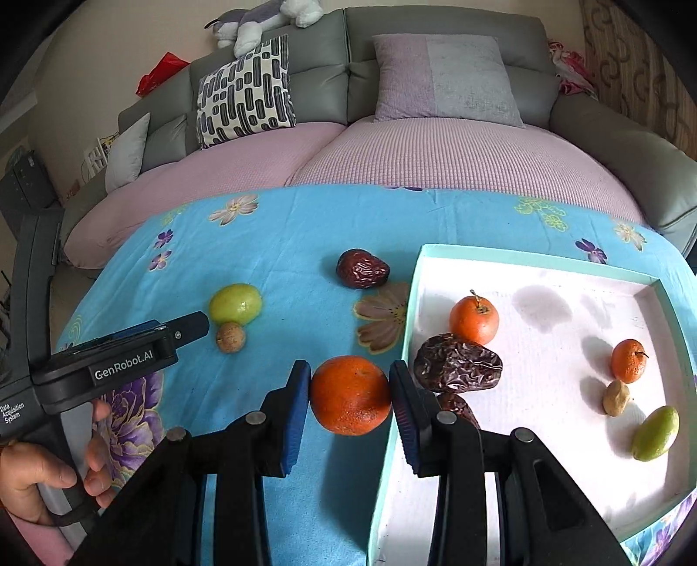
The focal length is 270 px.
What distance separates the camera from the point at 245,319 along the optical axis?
0.219 meters

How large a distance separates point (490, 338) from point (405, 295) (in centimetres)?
8.2

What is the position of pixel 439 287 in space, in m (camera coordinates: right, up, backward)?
(0.077, 0.010, -0.213)

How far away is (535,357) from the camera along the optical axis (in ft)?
0.517

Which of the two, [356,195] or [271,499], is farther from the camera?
[356,195]

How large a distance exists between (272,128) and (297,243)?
0.653m

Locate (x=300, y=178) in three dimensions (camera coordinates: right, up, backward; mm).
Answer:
(-86, 225, -457)

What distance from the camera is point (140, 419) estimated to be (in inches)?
6.73

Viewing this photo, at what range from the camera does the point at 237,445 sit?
6.5 centimetres

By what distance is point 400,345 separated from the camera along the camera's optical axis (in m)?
0.190

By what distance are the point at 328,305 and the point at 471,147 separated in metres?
0.410

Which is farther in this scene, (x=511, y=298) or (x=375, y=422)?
(x=511, y=298)

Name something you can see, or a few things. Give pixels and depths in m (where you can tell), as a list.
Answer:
- oblong green fruit [656,433]
- black-and-white dashed cushion [244,93]: 0.627 m
- pebbly-skinned orange [350,395]: 0.109 m
- teal-rimmed tray [540,256]: 0.182 m
- grey sofa [435,27]
- tan nut [616,398]

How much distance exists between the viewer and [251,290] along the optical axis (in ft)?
0.733

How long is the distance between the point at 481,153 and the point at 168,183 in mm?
799

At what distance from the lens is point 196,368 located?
202 mm

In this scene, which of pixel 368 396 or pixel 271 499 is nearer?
pixel 368 396

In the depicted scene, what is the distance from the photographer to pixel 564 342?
0.158 m
